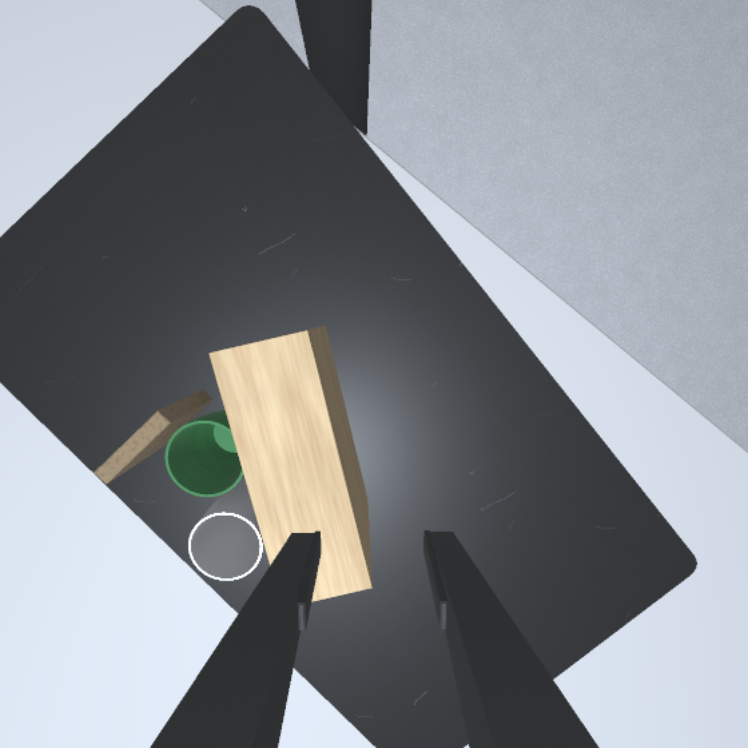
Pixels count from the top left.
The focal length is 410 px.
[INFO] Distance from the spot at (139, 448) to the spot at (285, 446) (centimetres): 12
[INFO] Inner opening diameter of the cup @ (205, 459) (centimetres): 6
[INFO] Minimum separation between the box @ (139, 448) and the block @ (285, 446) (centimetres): 6
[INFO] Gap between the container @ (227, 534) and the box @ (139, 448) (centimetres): 7
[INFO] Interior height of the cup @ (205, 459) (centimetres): 7
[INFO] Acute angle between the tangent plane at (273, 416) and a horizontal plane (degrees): 0
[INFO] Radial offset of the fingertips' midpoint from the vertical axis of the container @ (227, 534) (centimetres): 15
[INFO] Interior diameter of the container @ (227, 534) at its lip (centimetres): 5
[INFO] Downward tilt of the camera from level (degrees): 82
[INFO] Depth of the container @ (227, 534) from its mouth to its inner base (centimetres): 9
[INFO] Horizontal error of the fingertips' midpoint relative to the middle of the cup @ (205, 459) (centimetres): 13
